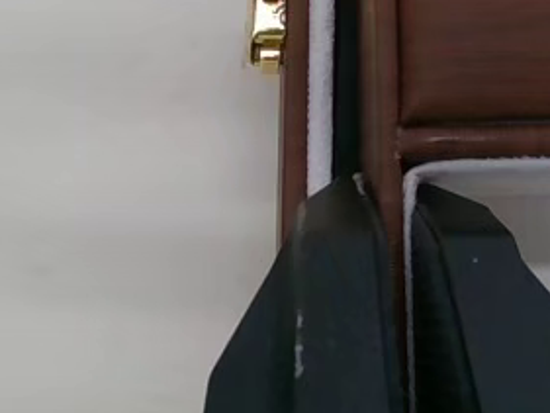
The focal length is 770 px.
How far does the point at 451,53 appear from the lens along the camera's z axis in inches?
3.32

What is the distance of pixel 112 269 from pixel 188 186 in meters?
0.023

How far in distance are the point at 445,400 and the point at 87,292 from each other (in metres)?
0.112

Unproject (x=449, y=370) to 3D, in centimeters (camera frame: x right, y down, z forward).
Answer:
(1.5, 1.4, 6.7)

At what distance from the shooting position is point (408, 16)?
0.280ft

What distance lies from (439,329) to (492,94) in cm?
2.9

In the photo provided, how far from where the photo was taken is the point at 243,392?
0.066 m

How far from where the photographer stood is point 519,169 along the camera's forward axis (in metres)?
0.089

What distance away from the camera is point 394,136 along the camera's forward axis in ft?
0.270

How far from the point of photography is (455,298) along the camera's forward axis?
68 millimetres

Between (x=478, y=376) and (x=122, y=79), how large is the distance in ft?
0.420

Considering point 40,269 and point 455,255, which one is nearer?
point 455,255

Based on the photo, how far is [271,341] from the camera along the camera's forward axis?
0.069 meters

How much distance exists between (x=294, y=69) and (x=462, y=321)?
0.183 feet

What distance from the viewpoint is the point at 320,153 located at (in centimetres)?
10.1

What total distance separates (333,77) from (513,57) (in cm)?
2.6

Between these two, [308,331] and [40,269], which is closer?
[308,331]

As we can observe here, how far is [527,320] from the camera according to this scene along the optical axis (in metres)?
0.066

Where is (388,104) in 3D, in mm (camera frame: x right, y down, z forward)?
(12, -11, 82)

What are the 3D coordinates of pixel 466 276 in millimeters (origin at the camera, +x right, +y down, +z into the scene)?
(18, 6, 70)

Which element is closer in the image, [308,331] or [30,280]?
[308,331]
